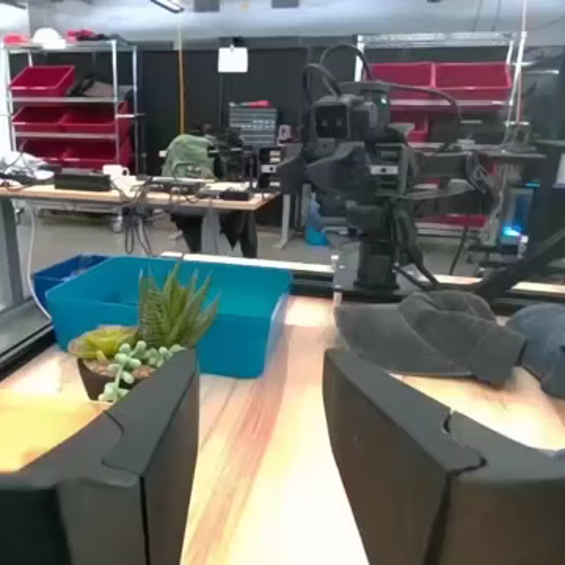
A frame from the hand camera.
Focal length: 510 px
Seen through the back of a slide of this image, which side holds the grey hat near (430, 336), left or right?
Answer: left
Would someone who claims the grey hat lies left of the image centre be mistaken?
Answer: yes
